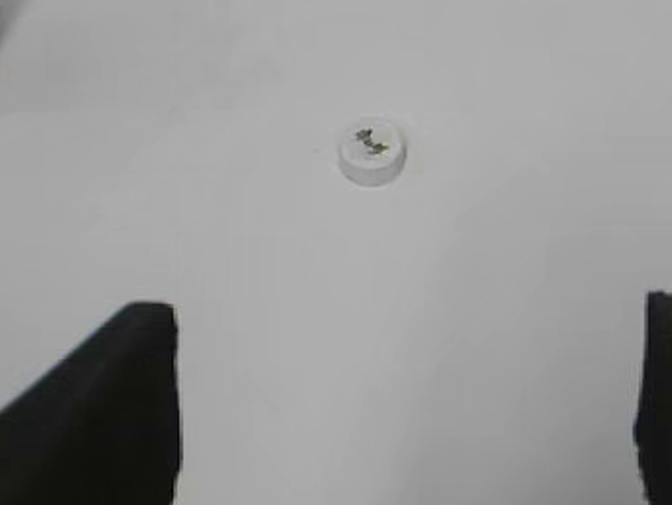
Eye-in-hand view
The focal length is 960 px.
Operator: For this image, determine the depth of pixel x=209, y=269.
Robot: 15.7in
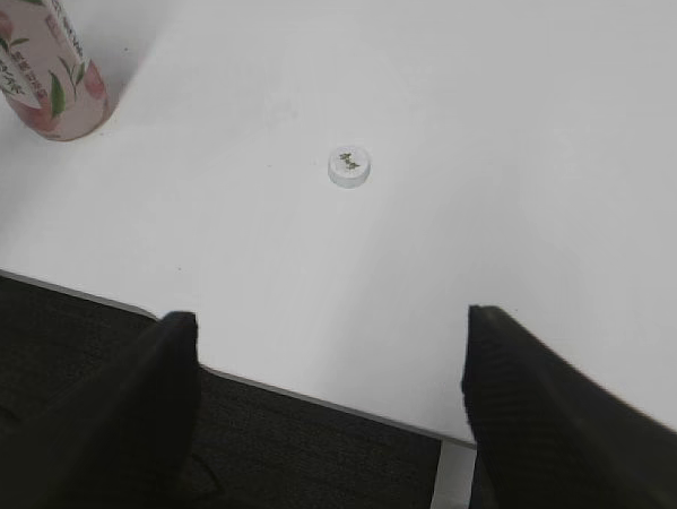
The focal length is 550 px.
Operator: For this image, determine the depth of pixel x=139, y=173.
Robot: 15.5in
